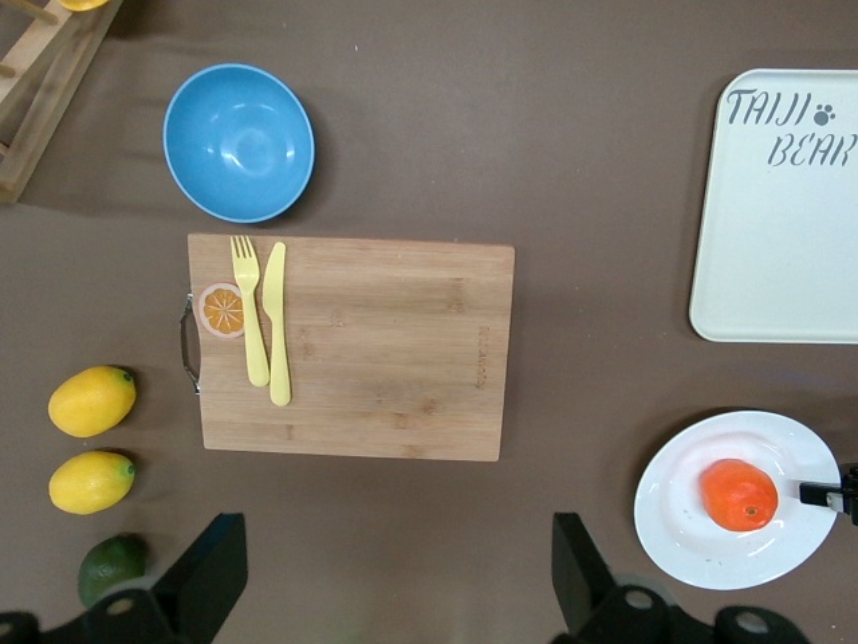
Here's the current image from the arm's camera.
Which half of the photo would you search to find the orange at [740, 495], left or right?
right
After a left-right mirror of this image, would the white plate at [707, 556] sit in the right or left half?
left
